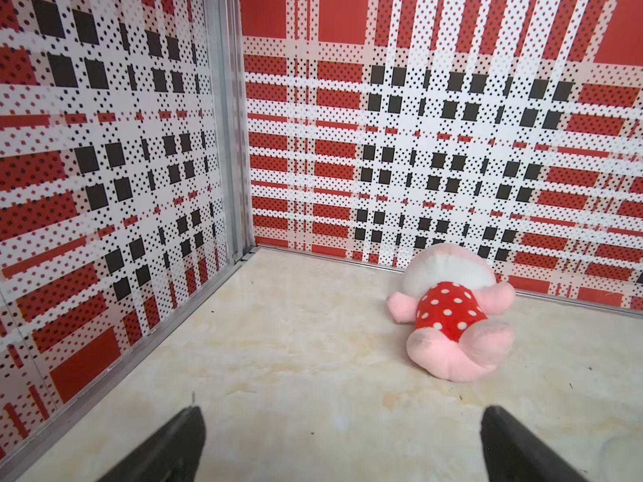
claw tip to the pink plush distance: 259 millimetres
